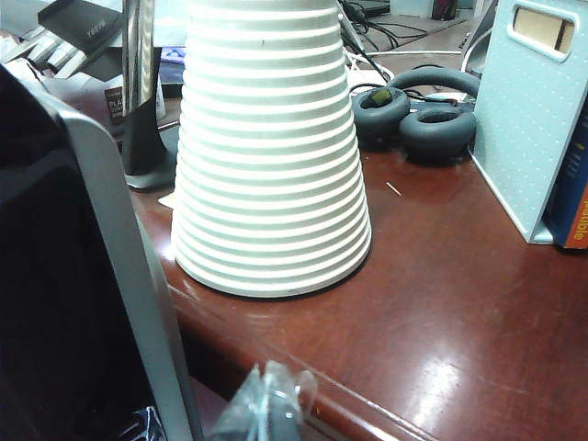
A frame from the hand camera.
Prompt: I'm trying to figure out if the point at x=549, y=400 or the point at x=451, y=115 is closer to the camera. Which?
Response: point at x=549, y=400

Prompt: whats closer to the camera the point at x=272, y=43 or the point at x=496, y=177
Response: point at x=272, y=43

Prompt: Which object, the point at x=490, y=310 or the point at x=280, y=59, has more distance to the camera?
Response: point at x=490, y=310

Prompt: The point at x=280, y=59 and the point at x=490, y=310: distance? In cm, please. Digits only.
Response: 21.9

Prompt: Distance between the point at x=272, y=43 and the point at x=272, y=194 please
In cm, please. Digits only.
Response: 9.2

